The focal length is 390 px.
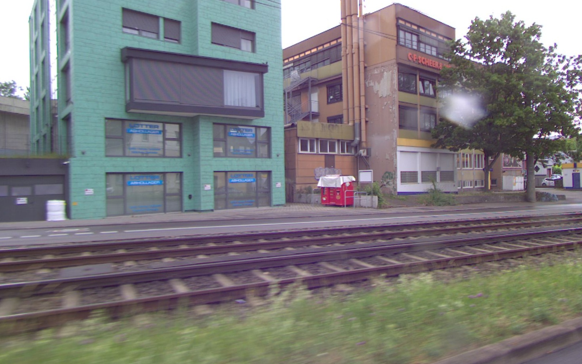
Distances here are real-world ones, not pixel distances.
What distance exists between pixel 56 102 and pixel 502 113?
102ft

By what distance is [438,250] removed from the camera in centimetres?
820

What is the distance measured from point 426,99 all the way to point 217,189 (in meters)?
21.5

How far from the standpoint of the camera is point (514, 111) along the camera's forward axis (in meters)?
27.6

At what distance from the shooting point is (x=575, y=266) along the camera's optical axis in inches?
214

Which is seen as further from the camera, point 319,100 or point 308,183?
point 319,100

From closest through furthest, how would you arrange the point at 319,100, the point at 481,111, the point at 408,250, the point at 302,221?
the point at 408,250 → the point at 302,221 → the point at 481,111 → the point at 319,100

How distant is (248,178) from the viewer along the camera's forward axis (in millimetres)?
26899

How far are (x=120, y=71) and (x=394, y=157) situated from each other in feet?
70.8

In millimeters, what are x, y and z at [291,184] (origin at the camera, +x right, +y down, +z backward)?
(52, 170, -31981)

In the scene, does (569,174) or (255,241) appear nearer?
(255,241)

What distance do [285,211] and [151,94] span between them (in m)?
10.0

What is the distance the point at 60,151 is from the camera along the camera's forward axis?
21813mm

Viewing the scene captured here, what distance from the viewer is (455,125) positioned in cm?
3094

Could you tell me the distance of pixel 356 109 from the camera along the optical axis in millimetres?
35115

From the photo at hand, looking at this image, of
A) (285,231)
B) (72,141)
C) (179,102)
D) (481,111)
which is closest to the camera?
(285,231)

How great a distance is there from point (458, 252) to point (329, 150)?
27.5m

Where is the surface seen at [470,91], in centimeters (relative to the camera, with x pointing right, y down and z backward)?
(1487, -721, -3184)

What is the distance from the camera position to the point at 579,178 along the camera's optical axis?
1960 inches

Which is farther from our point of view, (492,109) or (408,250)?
(492,109)

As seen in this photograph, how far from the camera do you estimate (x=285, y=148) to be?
32633 millimetres

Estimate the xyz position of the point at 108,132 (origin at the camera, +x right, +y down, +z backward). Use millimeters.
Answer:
(-10208, -2670, -22484)

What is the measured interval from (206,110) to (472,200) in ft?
65.9
